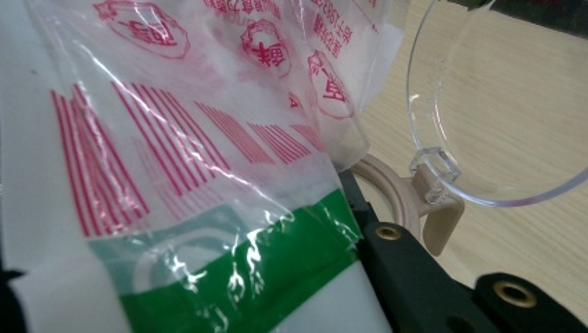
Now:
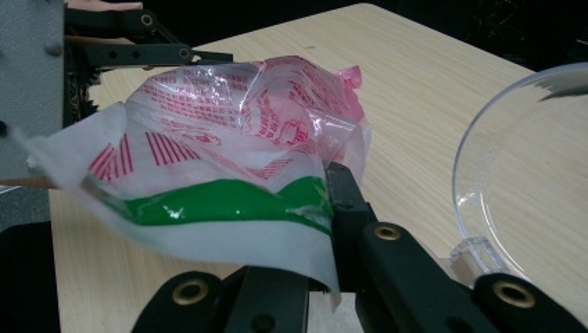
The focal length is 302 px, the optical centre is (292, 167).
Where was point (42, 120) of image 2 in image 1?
out of view
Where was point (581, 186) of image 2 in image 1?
[569, 127]
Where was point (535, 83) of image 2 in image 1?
out of view
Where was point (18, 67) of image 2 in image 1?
out of view
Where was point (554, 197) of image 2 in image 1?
[540, 139]
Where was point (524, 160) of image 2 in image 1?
[512, 106]
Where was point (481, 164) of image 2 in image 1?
[431, 76]
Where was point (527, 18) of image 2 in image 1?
out of view
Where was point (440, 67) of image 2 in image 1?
hidden
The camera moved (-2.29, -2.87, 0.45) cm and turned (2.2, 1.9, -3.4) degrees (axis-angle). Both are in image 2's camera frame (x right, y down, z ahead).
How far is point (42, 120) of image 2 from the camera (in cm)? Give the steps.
Same point in image 1: out of view, so can't triangulate
Depth by eye ≈ 9.1 cm
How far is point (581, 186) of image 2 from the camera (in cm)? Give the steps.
Same point in image 1: (569, 127)
Lens distortion: small
Corrected for the turn = (569, 127) rotated by (-2.2, -1.9, 3.4) degrees = (552, 155)
Shift in y = 155 − 186 = -31 px
Pixels from centre = 155 − 167 = -12 px
Depth = (focal length × move down − pixels from centre × move ahead) / shift = (302 × (-2.87) − (-12) × 0.45) / (-31) = (-866.74 − (-5.4)) / (-31) = -861.34 / (-31) = 27.8 cm
